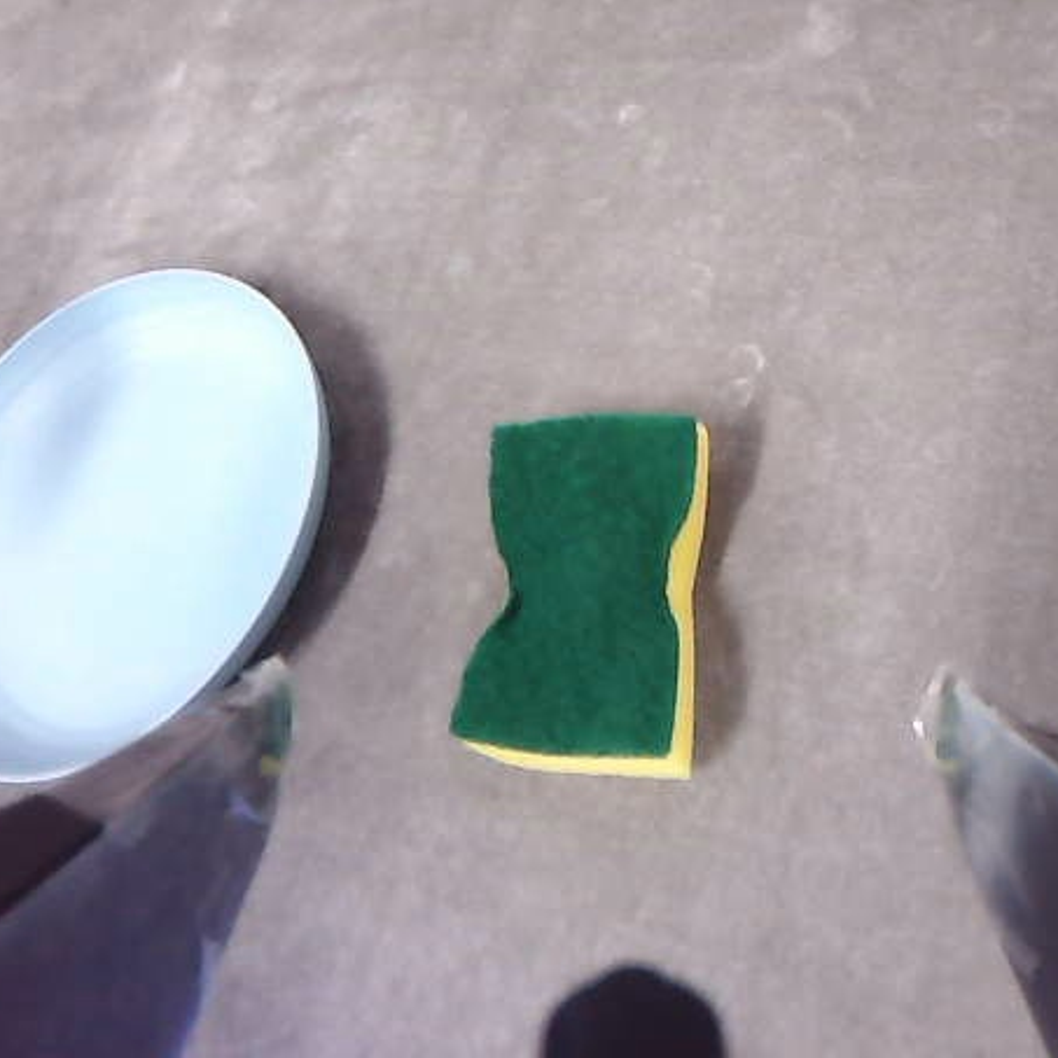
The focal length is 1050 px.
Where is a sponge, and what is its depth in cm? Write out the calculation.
Location: (580, 683)
Opposite edges: (569, 772), (590, 417)
Span in the image = sqrt((590 - 569)**2 + (772 - 417)**2) = 356 px
True span ~ 10.4 cm
Depth = focal length * true span / span in the image = 1050 * 10.4 / 356 = 30.7 cm
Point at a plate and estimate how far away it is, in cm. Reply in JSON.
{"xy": [101, 545], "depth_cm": 41.4}
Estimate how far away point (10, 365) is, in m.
0.45
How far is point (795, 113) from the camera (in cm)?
37.6
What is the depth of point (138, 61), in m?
0.54
